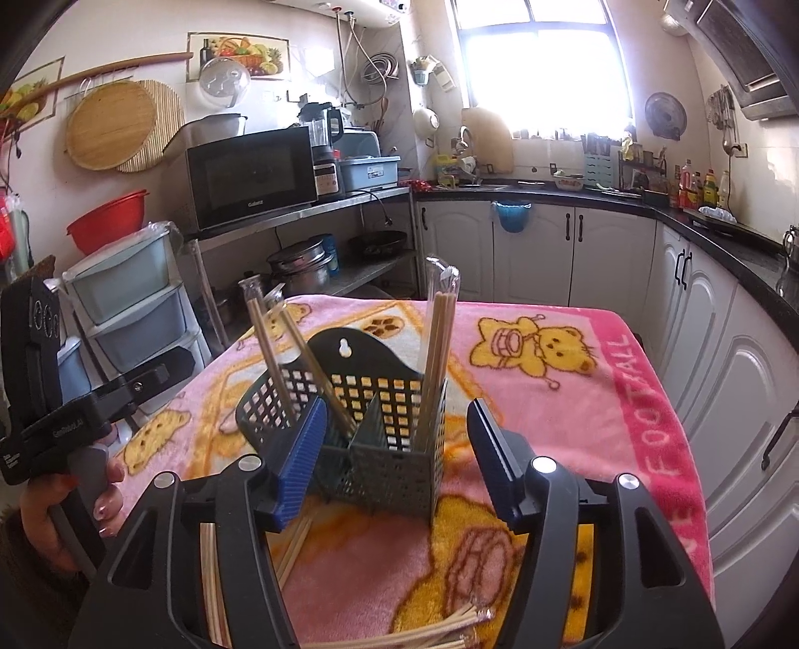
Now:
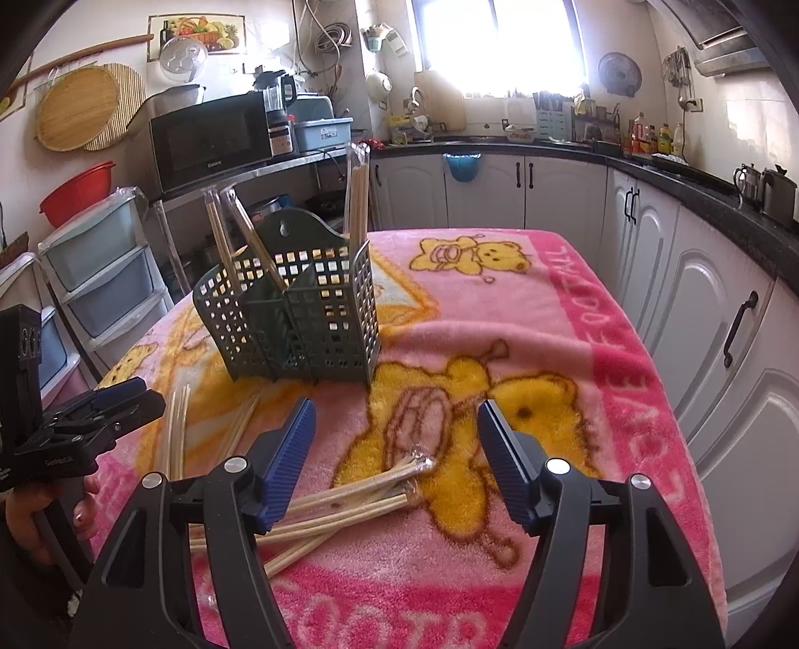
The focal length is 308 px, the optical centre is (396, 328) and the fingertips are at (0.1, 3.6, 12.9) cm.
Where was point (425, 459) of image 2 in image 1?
[485, 611]
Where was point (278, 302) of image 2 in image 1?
[341, 451]
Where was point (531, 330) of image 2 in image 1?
[596, 457]
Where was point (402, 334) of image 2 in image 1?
[466, 460]
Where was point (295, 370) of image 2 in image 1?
[352, 498]
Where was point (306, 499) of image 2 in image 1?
[368, 641]
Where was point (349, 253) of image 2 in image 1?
[422, 389]
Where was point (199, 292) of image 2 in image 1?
[242, 409]
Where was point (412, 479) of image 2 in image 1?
[471, 627]
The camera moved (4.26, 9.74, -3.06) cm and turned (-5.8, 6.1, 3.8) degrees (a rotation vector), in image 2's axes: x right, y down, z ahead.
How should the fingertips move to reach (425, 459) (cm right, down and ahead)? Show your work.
Match in image 1: (485, 611)
Lens distortion: too large to triangulate
Estimated depth ≈ 20.7 cm
Right of the camera ≈ 2.1 cm
Down from the camera ≈ 9.5 cm
From the fingertips = (right, down, depth) - fingertips = (2.1, 9.5, 20.7) - (0.1, 3.6, 12.9) = (2.0, 5.9, 7.8) cm
Between the fingers? no
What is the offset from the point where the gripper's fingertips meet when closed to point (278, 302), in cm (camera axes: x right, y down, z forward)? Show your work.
Match in image 1: (341, 451)
Lens distortion: too large to triangulate
Estimated depth ≈ 25.2 cm
Right of the camera ≈ -10.2 cm
Down from the camera ≈ -2.2 cm
From the fingertips = (right, down, depth) - fingertips = (-10.2, -2.2, 25.2) - (0.1, 3.6, 12.9) = (-10.3, -5.8, 12.3) cm
Between the fingers? no
